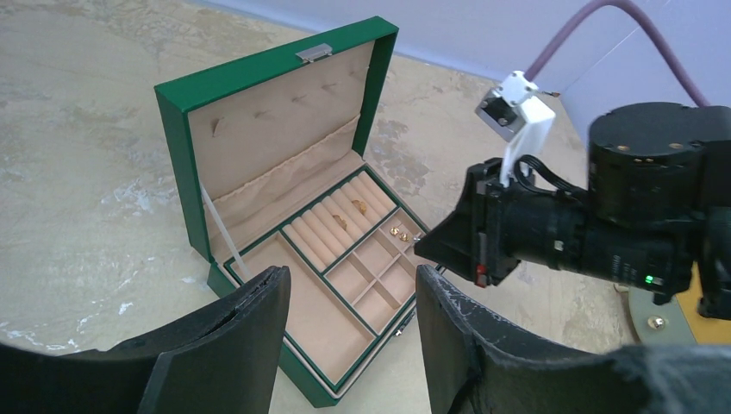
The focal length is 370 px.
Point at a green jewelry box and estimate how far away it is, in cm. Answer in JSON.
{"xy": [288, 202], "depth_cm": 40.1}
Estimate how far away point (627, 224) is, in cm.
21.6
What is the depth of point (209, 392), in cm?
7.2
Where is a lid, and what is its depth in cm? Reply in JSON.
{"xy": [270, 111], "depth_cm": 30.3}
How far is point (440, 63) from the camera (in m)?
0.803
